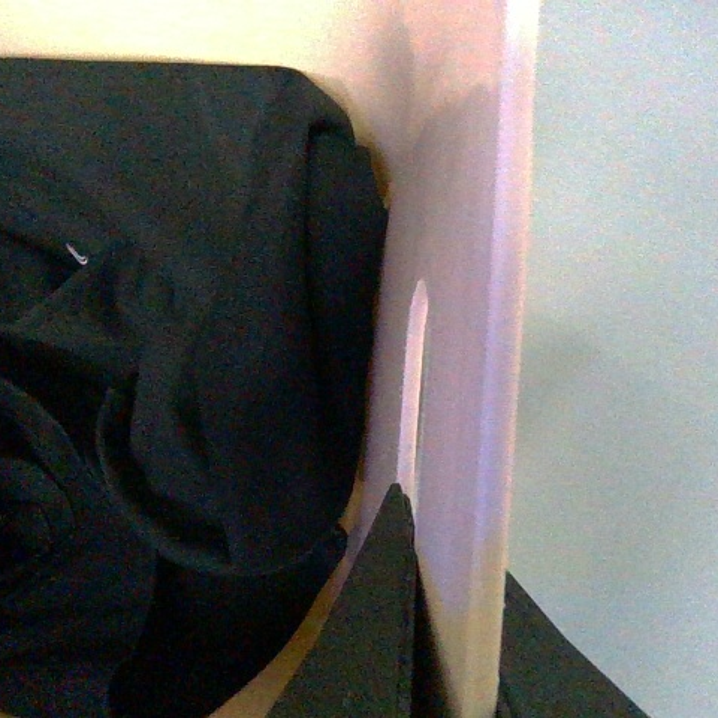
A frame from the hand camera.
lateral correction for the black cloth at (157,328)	left
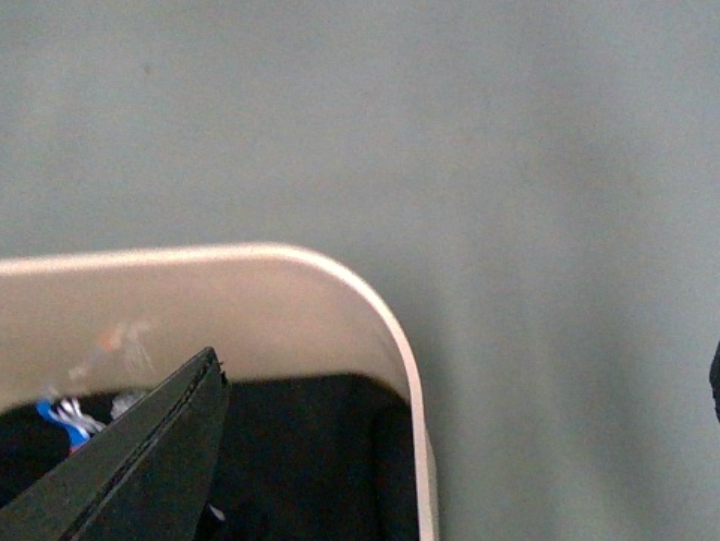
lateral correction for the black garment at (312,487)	left
